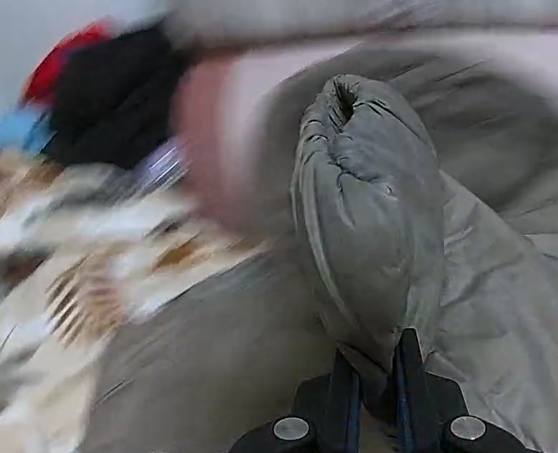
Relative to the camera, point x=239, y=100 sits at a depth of 19.8in.
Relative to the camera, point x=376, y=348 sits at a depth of 4.3in.
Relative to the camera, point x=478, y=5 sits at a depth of 15.5in.
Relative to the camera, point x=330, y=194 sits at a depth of 4.7in.
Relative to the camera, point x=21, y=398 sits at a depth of 16.3in.
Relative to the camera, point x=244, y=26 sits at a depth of 18.7in.
